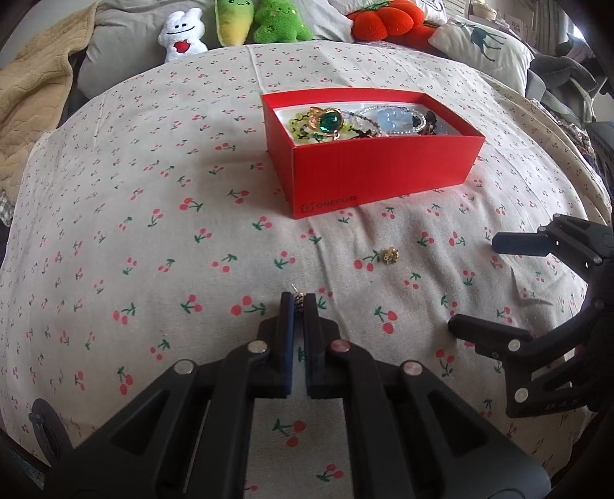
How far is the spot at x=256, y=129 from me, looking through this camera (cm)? 21.6
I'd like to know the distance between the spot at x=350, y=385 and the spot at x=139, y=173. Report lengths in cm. 23.9
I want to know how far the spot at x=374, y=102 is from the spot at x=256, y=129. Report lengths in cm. 12.0
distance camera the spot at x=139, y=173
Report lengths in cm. 18.7
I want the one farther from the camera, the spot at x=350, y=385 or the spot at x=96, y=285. spot at x=96, y=285
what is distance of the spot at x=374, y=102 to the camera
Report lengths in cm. 19.0
